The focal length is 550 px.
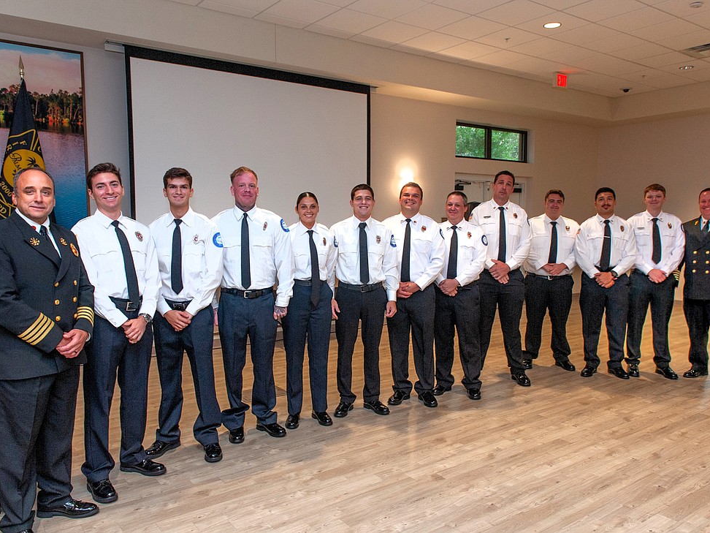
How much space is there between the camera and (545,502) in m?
2.96

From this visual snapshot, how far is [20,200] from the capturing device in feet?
8.58

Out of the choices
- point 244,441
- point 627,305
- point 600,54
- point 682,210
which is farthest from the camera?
point 682,210

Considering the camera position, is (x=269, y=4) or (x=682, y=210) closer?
(x=269, y=4)

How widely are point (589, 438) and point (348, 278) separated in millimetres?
2069

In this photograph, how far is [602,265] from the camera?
5.38m

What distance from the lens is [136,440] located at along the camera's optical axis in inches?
132

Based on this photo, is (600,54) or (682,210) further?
(682,210)

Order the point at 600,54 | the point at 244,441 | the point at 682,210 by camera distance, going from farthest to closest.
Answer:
the point at 682,210
the point at 600,54
the point at 244,441

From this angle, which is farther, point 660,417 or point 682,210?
point 682,210

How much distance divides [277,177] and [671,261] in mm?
4641

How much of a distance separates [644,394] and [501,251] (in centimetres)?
177

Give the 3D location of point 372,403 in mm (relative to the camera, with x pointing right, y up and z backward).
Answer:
(145, -1097, -4416)

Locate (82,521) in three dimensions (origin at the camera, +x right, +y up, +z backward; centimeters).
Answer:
(-138, -129, -281)

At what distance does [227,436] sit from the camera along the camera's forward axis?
393 cm

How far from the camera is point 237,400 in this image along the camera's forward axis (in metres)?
3.80

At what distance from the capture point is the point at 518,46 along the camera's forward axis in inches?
290

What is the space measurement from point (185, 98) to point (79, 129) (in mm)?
1188

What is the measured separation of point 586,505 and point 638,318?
3.00m

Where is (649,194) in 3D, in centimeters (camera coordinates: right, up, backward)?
(293, 72, -541)

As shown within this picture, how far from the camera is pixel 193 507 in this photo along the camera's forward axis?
9.67ft

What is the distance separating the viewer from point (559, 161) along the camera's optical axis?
1077cm

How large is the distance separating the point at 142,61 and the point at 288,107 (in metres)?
1.84
